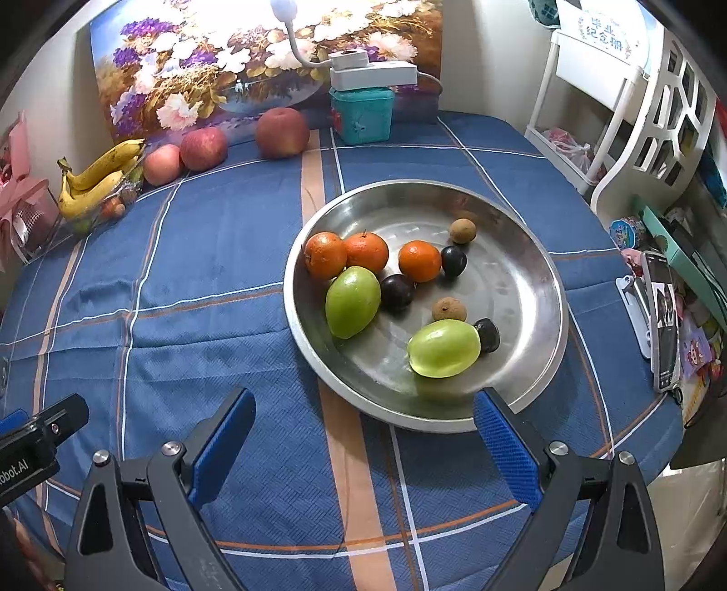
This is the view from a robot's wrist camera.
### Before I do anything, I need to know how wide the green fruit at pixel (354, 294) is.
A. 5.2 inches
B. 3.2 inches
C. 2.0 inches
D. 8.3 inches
C

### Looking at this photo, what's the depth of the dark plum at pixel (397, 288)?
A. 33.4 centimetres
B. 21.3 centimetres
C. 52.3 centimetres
B

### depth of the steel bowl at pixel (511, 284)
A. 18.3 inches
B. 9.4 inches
B

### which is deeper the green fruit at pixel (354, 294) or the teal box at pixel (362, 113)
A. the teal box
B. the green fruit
A

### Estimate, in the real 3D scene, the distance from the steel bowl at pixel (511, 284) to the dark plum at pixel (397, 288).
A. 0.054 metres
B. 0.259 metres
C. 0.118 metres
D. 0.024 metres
C

